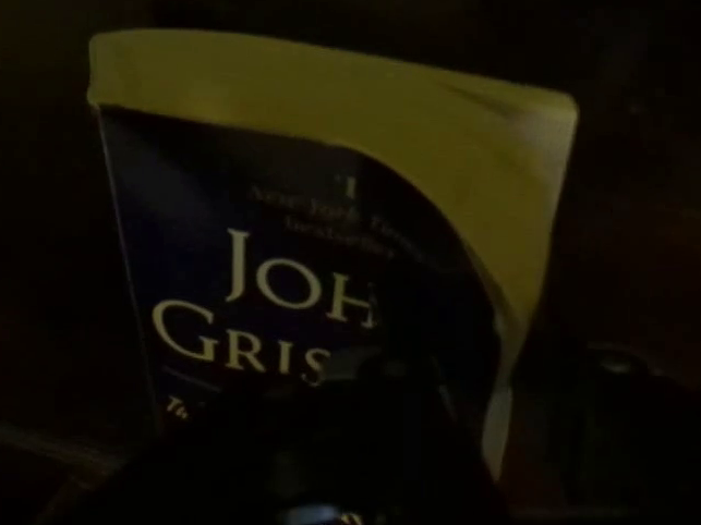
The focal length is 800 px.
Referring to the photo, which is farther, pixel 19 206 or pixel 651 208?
pixel 19 206

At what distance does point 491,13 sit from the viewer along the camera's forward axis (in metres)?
0.152

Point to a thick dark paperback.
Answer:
(241, 217)

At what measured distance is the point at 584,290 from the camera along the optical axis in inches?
7.44

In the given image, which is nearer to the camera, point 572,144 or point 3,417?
point 572,144

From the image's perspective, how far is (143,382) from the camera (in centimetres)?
29.0

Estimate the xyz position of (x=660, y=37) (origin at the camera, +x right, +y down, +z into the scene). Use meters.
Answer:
(0.055, -0.040, 0.144)

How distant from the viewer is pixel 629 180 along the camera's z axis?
16.5 centimetres

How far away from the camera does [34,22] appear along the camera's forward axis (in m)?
0.196

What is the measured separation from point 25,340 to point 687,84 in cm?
25.0

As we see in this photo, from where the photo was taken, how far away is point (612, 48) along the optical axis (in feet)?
0.487

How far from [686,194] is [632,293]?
0.099 feet

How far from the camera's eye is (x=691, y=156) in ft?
0.517

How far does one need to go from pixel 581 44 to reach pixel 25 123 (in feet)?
0.502

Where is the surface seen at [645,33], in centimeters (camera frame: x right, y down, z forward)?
(5.3, -4.1, 14.5)

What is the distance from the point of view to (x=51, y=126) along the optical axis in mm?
219

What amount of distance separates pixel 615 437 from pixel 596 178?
0.071 metres

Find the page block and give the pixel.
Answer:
[316,80]

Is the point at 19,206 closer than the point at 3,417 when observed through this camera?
Yes
